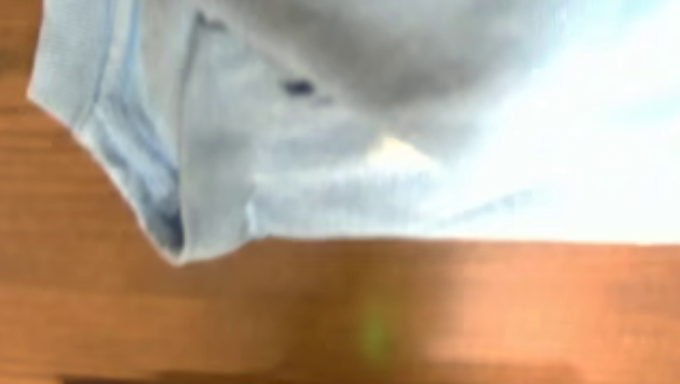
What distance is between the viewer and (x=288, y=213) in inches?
8.76

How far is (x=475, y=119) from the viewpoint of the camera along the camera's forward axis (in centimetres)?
18.4

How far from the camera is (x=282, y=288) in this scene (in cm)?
27.1

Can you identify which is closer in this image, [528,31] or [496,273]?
[528,31]

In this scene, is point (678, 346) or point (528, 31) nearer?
point (528, 31)

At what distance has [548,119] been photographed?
0.595 ft

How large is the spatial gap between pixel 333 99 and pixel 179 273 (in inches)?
4.53

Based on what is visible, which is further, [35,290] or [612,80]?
[35,290]

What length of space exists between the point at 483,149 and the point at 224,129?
74 millimetres

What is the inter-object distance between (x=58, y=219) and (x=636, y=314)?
0.703ft

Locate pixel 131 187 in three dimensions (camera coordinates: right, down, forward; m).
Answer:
(-0.064, -0.001, 0.222)

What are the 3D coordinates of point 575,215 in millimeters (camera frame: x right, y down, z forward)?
(76, 8, 218)

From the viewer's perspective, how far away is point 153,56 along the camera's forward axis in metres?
0.192

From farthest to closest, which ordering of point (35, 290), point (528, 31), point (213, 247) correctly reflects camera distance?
point (35, 290) > point (213, 247) > point (528, 31)

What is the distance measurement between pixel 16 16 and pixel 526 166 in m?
0.144

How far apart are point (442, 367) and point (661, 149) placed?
0.152 metres

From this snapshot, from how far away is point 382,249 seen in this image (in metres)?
0.246

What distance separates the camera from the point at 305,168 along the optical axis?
0.211m

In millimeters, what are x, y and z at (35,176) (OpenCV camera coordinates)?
(-100, -5, 238)

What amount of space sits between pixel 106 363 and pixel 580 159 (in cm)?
24.5

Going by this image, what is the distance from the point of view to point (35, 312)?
12.11 inches

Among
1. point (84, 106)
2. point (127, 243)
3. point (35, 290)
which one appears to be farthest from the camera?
point (35, 290)

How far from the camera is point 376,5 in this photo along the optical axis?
170mm
